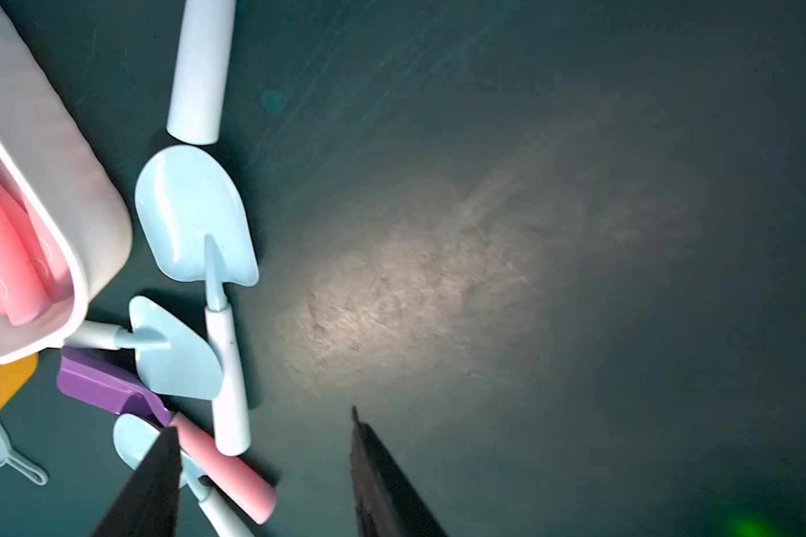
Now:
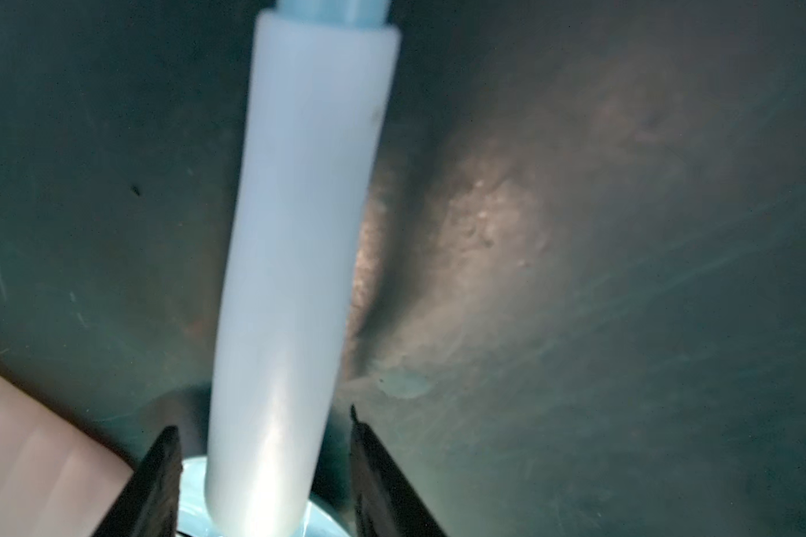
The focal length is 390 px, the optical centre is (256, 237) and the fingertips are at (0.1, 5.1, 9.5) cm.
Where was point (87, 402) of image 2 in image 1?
[115, 146]
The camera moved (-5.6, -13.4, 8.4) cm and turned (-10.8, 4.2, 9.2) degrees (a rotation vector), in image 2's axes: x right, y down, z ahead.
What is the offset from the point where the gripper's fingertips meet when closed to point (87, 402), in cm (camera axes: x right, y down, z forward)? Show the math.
In image 1: (115, 146)
Lens distortion: small
Corrected for the turn = (115, 146) rotated by (10.8, -4.2, -9.2) degrees = (52, 89)
Shift in y = 89 - 402 = -313 px
Pixels from centre = 89 - 237 = -148 px
Depth = (focal length * move down - pixels from centre * move ahead) / shift = (390 * (-13.4) - (-148) * 8.4) / (-313) = (-5226 - (-1243.2)) / (-313) = -3982.8 / (-313) = 12.7 cm
Right of the camera ≈ -5.5 cm
Down from the camera ≈ 5.0 cm
From the fingertips = (right, down, depth) - fingertips = (-5.5, 5.0, 12.7) - (0.1, 5.1, 9.5) = (-5.6, -0.1, 3.2) cm
Between the fingers? no
